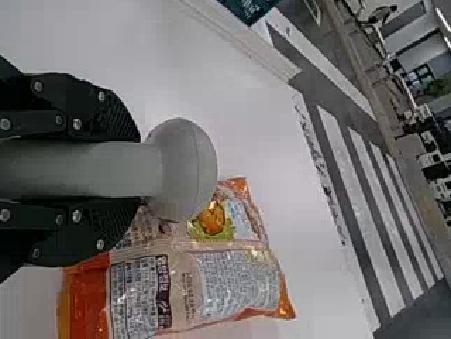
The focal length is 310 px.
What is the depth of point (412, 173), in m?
6.623
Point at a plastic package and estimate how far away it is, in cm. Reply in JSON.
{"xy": [189, 276], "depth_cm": 23.2}
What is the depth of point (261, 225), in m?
0.353
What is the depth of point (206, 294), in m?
0.235
